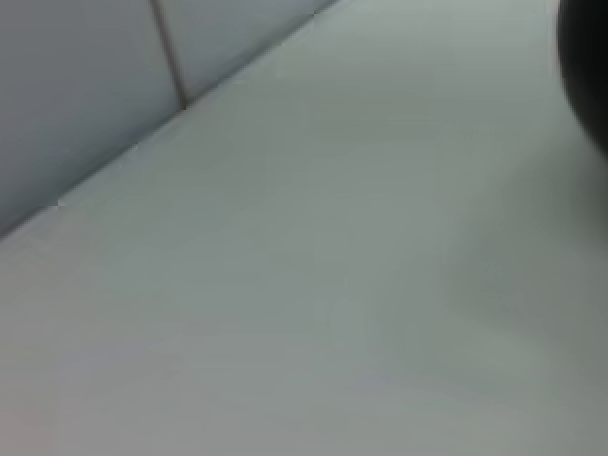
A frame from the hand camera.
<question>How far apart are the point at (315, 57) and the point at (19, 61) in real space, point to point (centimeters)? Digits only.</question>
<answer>13.9</answer>
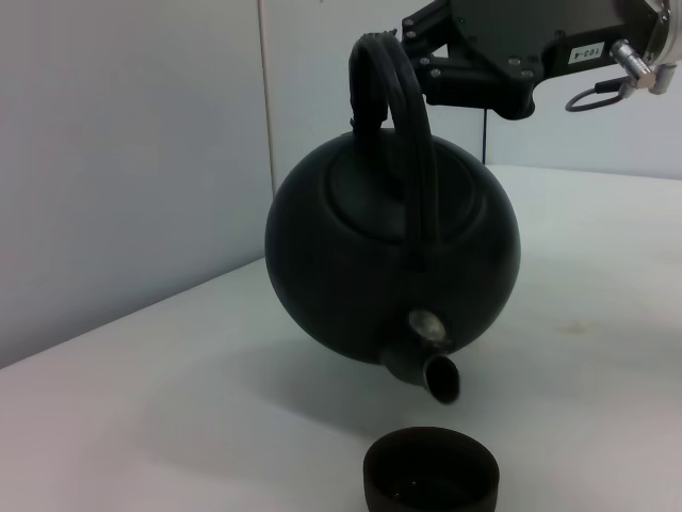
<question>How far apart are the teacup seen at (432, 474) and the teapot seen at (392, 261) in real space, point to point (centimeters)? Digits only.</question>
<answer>9.2</answer>
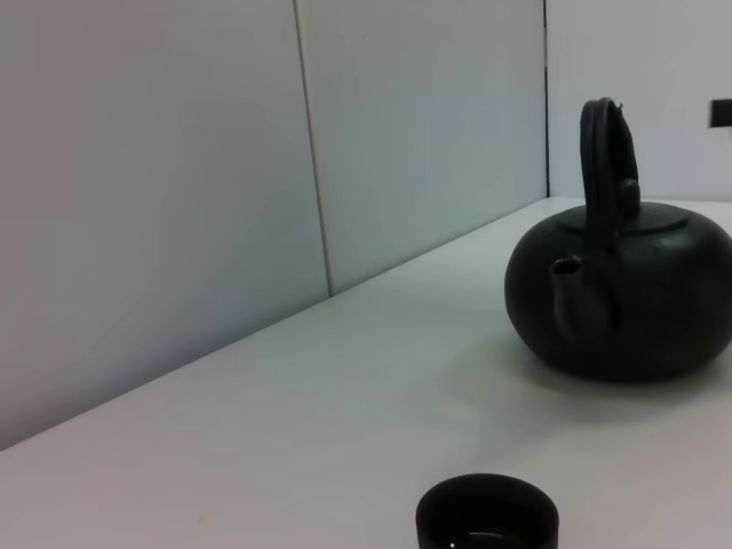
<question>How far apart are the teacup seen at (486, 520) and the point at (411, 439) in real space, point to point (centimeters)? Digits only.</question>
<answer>9.0</answer>
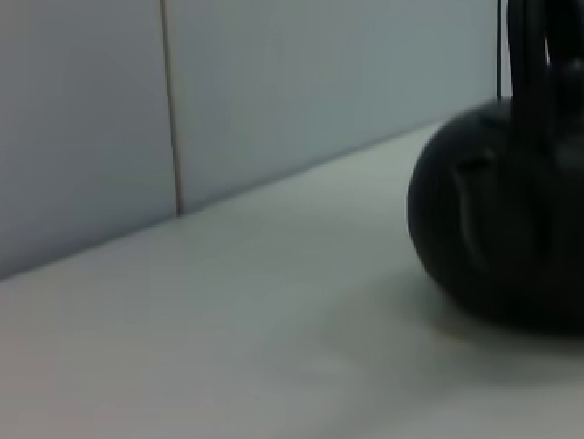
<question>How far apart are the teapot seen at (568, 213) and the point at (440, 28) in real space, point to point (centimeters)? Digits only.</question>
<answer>44.5</answer>
